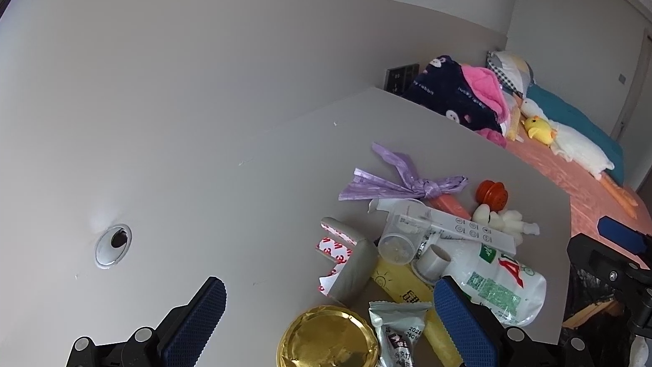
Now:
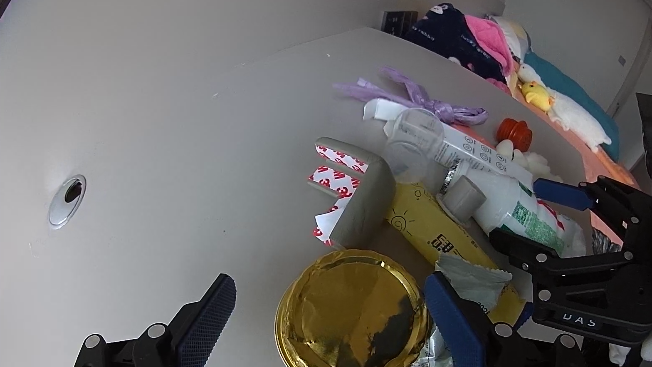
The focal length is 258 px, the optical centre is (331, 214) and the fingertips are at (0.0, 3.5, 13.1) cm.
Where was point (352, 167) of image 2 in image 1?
[347, 241]
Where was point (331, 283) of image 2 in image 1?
[315, 326]
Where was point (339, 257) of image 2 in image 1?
[322, 310]
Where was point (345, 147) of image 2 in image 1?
[342, 227]
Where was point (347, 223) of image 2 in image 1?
[341, 283]
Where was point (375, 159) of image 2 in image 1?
[362, 238]
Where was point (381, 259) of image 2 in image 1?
[350, 314]
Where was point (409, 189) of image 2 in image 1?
[389, 256]
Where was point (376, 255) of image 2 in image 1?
[347, 311]
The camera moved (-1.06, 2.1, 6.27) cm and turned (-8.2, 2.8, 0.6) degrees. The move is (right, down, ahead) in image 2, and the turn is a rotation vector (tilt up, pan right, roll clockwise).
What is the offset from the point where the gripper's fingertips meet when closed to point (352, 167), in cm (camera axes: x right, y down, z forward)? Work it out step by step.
Same point in image 1: (347, 241)
Lens distortion: small
Corrected for the turn = (347, 241) rotated by (8.2, -2.8, -0.6) degrees = (334, 204)
Parallax in y = 204 - 167 = 37 px
Pixels from centre = 204 - 214 = -10 px
Depth = (focal length * move down - pixels from centre * move ahead) / parallax = (258 * 2.1 - (-10) * 6.27) / 37 = (541.8 - (-62.7)) / 37 = 604.5 / 37 = 16.3 cm
Right of the camera = (x - centre x) * depth / focal length = (352 - 331) * 16.3 / 258 = 1.3 cm
Down from the camera = (y - centre y) * depth / focal length = (167 - 214) * 16.3 / 258 = -3.0 cm
Offset = (right, down, depth) - fingertips = (1.3, -3.0, 16.3) - (0.0, 3.5, 13.1) = (1.3, -6.5, 3.2) cm
Between the fingers? no
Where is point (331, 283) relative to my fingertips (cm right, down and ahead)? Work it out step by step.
Same point in image 1: (315, 326)
Lens distortion: too large to triangulate
Depth by eye ~ 10.7 cm
Right of the camera = (x - centre x) * depth / focal length = (331 - 331) * 10.7 / 258 = 0.0 cm
Down from the camera = (y - centre y) * depth / focal length = (283 - 214) * 10.7 / 258 = 2.9 cm
Offset = (right, down, depth) - fingertips = (0.0, 2.9, 10.7) - (0.0, 3.5, 13.1) = (0.0, -0.6, -2.4) cm
Between the fingers? maybe
